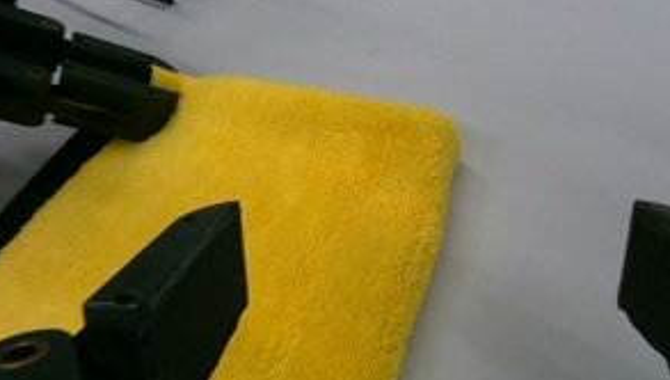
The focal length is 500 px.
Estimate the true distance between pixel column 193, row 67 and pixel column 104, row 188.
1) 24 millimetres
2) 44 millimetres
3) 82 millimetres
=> 3) 82 millimetres
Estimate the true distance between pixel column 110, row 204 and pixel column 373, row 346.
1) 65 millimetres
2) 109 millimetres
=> 2) 109 millimetres
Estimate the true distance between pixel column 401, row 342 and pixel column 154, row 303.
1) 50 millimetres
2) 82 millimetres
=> 2) 82 millimetres
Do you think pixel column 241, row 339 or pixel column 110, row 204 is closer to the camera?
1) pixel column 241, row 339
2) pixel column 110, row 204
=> 1) pixel column 241, row 339
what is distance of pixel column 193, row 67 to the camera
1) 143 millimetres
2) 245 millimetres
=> 2) 245 millimetres
